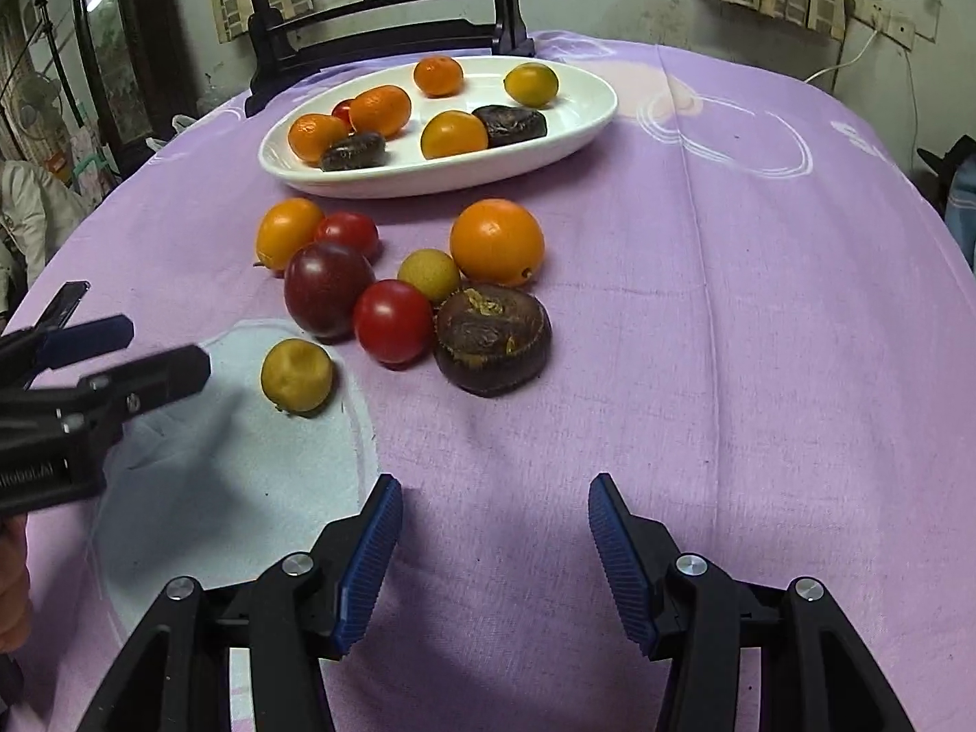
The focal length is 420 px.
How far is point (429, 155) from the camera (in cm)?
20.8
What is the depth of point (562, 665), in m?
0.096
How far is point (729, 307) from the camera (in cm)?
15.9
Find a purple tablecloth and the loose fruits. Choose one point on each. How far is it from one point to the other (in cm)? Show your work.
Purple tablecloth: at (735, 335), depth ≈ 15.1 cm
Loose fruits: at (399, 293), depth ≈ 14.6 cm
Gap in the image plane ≈ 13.1 cm
Depth gap = 15.1 − 14.6 = 0.5 cm
Distance = √(gap in the image plane² + depth gap²) = √(13.1² + 0.5²) = 13.1 cm
